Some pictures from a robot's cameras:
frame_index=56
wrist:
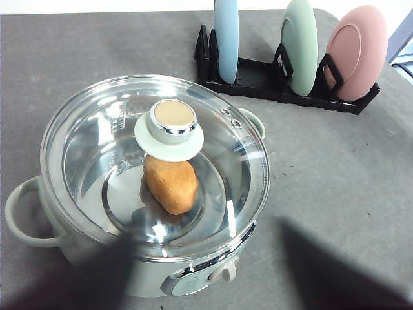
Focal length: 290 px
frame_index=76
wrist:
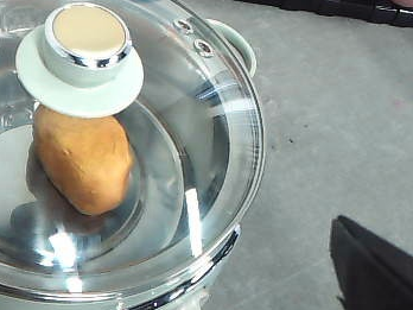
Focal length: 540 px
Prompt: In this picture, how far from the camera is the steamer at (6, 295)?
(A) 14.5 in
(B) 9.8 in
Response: B

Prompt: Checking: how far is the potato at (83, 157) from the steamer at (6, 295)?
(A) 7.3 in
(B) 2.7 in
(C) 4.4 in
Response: C

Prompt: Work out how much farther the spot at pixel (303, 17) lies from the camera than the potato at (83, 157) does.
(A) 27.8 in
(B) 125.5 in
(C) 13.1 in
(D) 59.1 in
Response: C

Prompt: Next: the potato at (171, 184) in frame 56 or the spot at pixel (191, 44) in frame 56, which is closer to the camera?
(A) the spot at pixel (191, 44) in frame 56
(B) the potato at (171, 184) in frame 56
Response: B

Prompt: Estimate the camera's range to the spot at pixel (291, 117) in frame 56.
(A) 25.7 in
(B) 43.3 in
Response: A

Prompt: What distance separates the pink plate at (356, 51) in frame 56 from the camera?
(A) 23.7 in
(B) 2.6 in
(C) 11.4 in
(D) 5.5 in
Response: A

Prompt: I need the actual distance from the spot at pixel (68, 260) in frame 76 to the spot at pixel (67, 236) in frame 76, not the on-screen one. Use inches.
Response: 0.7 in

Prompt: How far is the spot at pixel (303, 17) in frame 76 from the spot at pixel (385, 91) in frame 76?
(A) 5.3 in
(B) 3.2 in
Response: A

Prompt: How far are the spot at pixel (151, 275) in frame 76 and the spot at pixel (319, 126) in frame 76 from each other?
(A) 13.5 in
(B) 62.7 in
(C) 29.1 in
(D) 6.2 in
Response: A

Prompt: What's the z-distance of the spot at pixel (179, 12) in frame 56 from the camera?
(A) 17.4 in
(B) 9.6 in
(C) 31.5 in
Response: C

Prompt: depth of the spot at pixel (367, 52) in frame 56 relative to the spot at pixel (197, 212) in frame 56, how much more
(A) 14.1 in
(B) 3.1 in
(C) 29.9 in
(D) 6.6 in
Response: D

